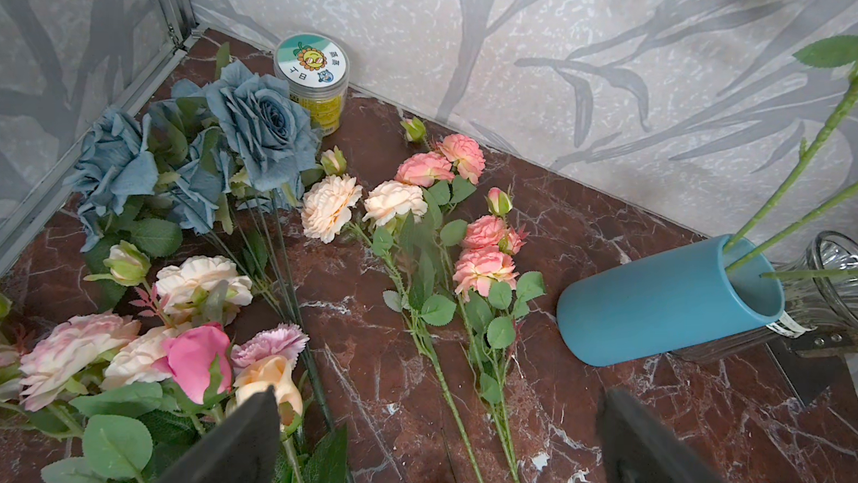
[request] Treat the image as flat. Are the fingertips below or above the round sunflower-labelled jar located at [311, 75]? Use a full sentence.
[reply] The fingertips appear below the round sunflower-labelled jar located at [311, 75] in the image.
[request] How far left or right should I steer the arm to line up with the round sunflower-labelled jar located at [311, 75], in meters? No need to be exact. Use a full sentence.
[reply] Lining my fingers up with the round sunflower-labelled jar located at [311, 75] takes a sideways move of 0.14m left.
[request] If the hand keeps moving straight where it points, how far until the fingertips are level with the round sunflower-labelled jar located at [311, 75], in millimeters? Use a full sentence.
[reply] The fingertips would draw even with the round sunflower-labelled jar located at [311, 75] after a forward move of 369mm.
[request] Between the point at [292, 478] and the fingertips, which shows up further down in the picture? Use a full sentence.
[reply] The point at [292, 478] is further down in the picture.
